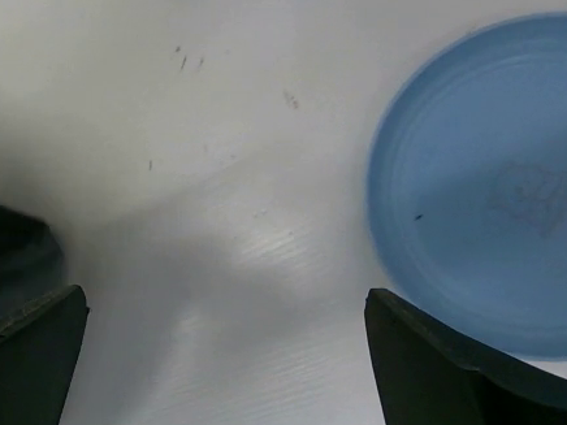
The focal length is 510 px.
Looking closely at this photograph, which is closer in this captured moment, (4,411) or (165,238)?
(4,411)

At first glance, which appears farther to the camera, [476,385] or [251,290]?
[251,290]

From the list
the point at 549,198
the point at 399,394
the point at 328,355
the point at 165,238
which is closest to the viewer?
the point at 399,394

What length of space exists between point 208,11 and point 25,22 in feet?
0.542

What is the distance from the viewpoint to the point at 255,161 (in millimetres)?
368

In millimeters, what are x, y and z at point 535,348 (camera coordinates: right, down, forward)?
(156, 85, 325)

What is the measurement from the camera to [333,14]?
0.358 m

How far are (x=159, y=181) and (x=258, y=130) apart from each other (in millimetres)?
85

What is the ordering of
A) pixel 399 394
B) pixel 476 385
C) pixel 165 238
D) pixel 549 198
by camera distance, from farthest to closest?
pixel 165 238 > pixel 549 198 > pixel 399 394 > pixel 476 385

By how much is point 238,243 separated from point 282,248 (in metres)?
0.033

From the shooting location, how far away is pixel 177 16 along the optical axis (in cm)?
38.3

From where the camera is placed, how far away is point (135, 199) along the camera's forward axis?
15.32 inches

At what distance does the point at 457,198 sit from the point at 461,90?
0.068 metres

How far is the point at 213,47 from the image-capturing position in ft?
1.234

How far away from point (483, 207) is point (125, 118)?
265 mm

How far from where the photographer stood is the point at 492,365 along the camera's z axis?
0.293 feet

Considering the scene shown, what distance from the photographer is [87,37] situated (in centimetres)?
40.1

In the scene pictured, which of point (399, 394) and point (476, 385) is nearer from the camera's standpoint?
point (476, 385)

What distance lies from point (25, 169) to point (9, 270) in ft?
0.343

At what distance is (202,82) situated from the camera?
378mm

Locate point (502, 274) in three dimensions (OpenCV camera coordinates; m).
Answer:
(0.138, 0.040, 0.331)

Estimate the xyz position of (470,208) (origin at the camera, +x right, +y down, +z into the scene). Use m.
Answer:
(0.118, -0.002, 0.336)

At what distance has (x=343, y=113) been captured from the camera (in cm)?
35.5
